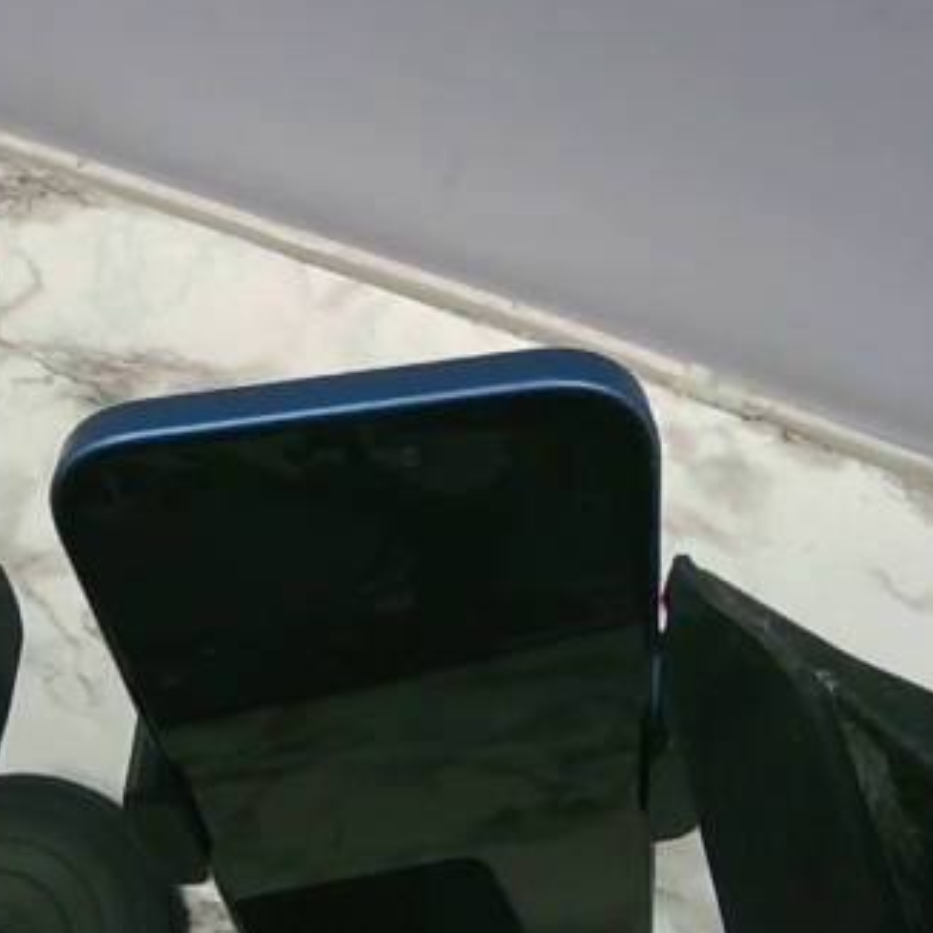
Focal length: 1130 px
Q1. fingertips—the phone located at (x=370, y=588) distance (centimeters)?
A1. Close to 1.2 cm.

